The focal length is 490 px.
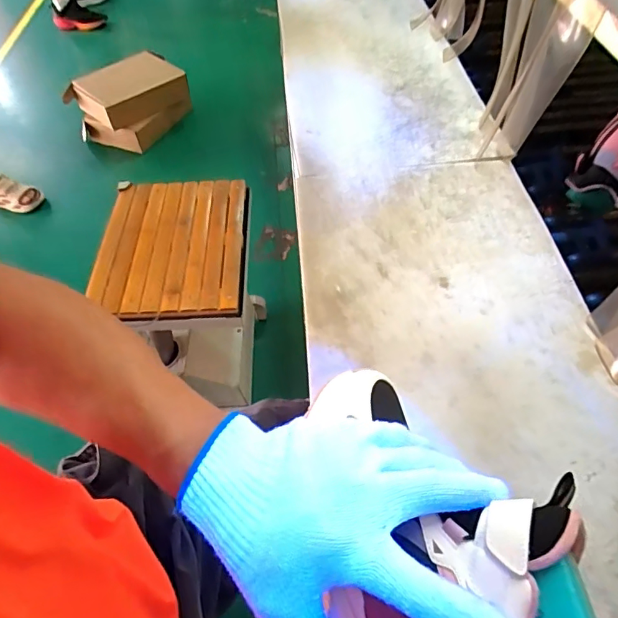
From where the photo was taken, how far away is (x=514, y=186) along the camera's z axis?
64.3cm

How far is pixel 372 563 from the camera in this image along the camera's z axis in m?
0.255

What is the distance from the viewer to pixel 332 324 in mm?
519

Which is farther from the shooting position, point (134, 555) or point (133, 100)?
point (133, 100)

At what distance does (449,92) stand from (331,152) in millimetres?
253

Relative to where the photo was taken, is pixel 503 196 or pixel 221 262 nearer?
pixel 503 196

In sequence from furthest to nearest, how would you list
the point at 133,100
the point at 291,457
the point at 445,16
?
the point at 133,100
the point at 445,16
the point at 291,457

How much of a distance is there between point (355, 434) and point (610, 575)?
0.757 feet

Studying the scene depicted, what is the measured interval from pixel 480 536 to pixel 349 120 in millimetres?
643

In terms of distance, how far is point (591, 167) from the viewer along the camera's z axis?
0.644 meters

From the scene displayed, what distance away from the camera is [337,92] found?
79.9 centimetres

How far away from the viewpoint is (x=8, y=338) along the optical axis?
32.4cm

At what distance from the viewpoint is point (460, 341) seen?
0.491 m

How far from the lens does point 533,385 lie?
0.456 meters

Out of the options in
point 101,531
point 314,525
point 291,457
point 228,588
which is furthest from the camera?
point 228,588

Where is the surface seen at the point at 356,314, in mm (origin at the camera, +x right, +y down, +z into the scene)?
(51, 6, 526)

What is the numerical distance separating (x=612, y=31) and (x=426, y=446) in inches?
16.79

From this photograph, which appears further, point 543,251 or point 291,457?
point 543,251

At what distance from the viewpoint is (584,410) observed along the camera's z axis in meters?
0.440

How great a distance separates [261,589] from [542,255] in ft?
1.534

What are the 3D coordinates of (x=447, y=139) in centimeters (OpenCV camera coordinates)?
(20.3, -24.7, 71.1)

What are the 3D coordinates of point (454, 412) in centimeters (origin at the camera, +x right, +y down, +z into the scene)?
(13.4, 9.5, 44.8)

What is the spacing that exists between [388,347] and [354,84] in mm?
535
